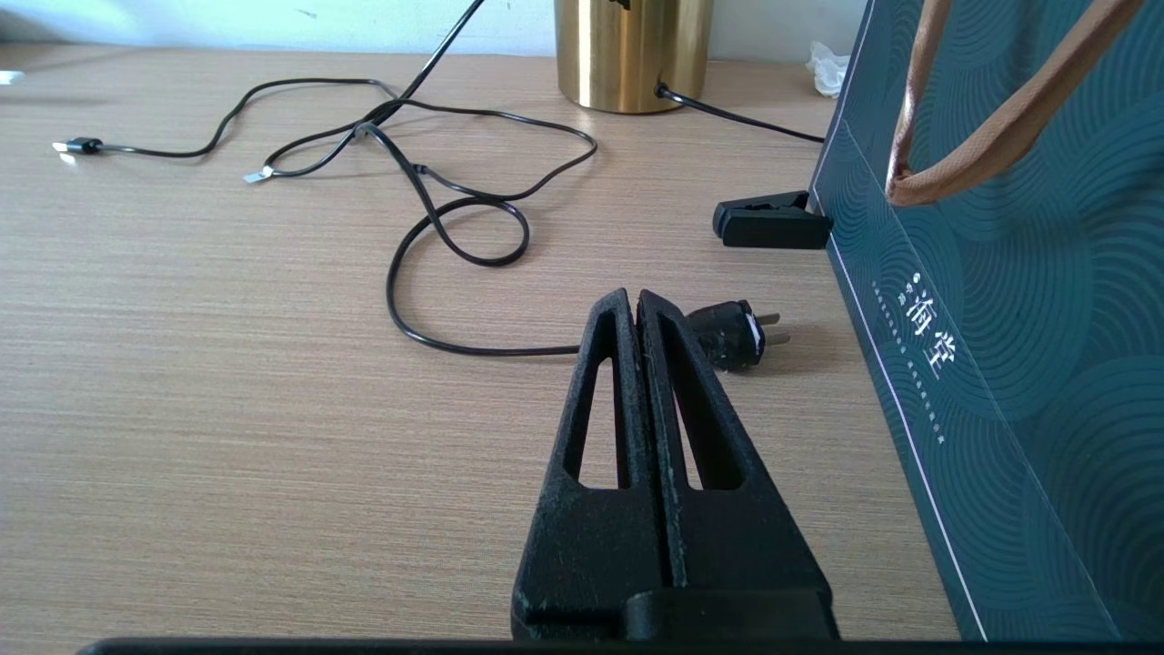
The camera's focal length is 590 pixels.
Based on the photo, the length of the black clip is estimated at 67 mm.
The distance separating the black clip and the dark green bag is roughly 163 mm.
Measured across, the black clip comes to 31 mm.
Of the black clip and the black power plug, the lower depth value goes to the black power plug.
